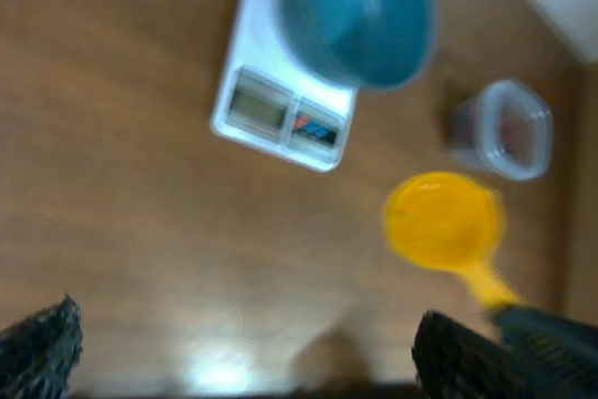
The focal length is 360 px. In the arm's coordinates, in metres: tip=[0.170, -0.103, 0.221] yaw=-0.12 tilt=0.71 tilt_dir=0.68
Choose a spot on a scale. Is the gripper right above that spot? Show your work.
Scale: pixel (284, 111)
Going straight down, the gripper lands at: (104, 246)
Offset right in the image ≈ 0.164 m
Offset up in the image ≈ 0.133 m
Image right, in the arm's axes = (cos(yaw), sin(yaw)) = (cos(-0.12), sin(-0.12)) = (0.993, -0.120)
Image up, in the arm's axes = (-sin(yaw), cos(yaw)) = (0.120, 0.993)
Move = offset right · image right + offset up · image up = 0.164 · (0.993, -0.120) + 0.133 · (0.120, 0.993) = (0.179, 0.112) m
New position = tip + move = (0.170, -0.103) + (0.179, 0.112) = (0.349, 0.009) m
Distance to move = √(0.179² + 0.112²) = 0.211 m
Lined up (within 0.02 m)? 0.211 ≥ 0.02, so no
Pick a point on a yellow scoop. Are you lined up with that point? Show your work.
Yellow scoop: pixel (444, 215)
Going straight down, the gripper lands at: (104, 246)
Offset right in the image ≈ 0.183 m
Offset up in the image ≈ 0.029 m
Image right, in the arm's axes = (cos(yaw), sin(yaw)) = (cos(-0.12), sin(-0.12)) = (0.993, -0.120)
Image up, in the arm's axes = (-sin(yaw), cos(yaw)) = (0.120, 0.993)
Move = offset right · image right + offset up · image up = 0.183 · (0.993, -0.120) + 0.029 · (0.120, 0.993) = (0.185, 0.007) m
New position = tip + move = (0.170, -0.103) + (0.185, 0.007) = (0.355, -0.096) m
Distance to move = √(0.185² + 0.007²) = 0.185 m
Lined up (within 0.02 m)? 0.185 ≥ 0.02, so no
